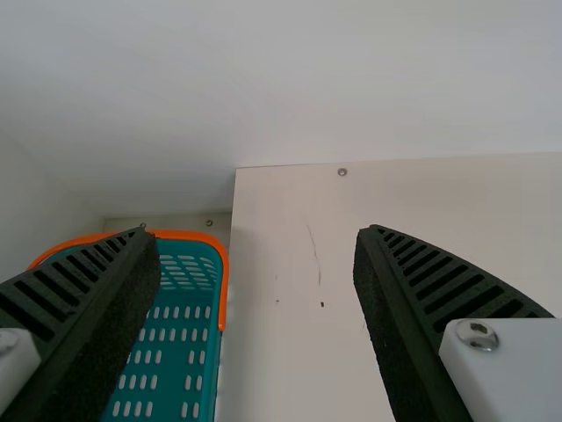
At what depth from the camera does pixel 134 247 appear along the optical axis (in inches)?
4.09

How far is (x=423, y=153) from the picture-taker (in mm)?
538

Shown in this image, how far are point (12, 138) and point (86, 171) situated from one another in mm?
110

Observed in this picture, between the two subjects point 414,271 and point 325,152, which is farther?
point 325,152

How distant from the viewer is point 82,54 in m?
0.402

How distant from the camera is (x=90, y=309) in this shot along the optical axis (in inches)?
3.11

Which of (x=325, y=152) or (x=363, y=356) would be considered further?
(x=325, y=152)

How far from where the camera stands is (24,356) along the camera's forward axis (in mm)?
63

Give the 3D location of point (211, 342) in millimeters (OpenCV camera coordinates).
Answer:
(-77, 151, 377)

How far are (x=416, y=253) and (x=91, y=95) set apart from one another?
48.2 cm

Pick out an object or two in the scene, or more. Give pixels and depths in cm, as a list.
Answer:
- basket [181, 326]: 59.6 cm

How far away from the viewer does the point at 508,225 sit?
478 mm

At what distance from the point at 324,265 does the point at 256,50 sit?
0.946ft

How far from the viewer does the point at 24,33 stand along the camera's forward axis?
0.383 m

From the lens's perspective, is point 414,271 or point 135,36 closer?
point 414,271

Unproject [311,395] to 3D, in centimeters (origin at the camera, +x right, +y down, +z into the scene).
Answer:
(3.5, 21.9, 39.3)

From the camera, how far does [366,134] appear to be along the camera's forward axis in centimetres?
50.5

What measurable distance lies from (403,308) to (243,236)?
43.7 cm
